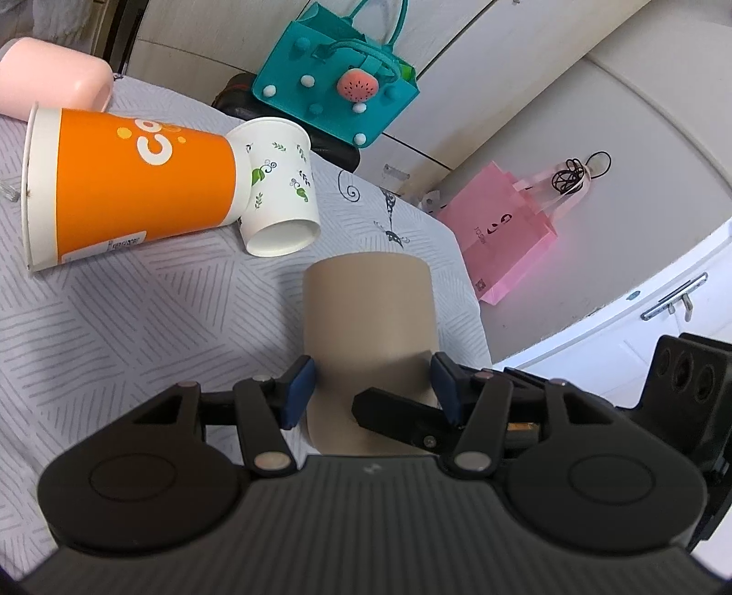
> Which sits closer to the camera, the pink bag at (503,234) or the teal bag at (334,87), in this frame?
The teal bag
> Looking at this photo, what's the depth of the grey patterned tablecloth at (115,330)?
145 mm
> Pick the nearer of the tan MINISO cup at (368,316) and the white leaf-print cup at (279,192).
The tan MINISO cup
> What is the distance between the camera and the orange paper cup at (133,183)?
129 mm
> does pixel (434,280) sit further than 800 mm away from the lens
Nope
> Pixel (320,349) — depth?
160 mm
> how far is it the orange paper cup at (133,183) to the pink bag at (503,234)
836 mm
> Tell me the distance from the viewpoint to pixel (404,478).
56 mm
